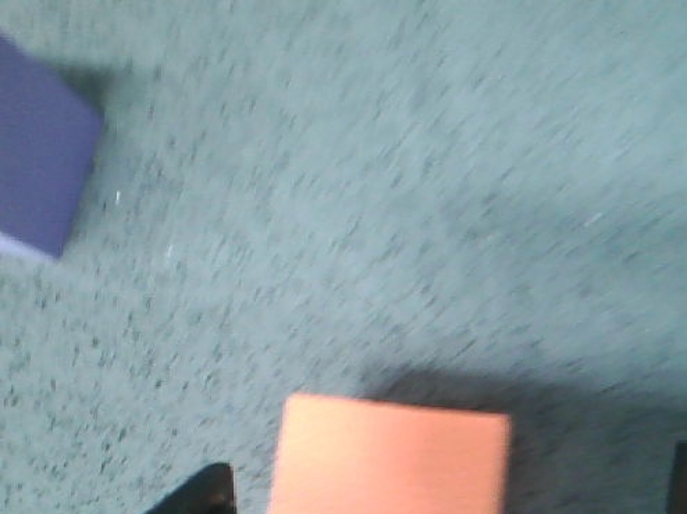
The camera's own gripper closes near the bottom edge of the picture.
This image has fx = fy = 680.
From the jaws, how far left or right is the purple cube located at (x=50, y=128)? Left by 14.0 cm.
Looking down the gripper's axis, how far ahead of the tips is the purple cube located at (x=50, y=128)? 15.0 cm.
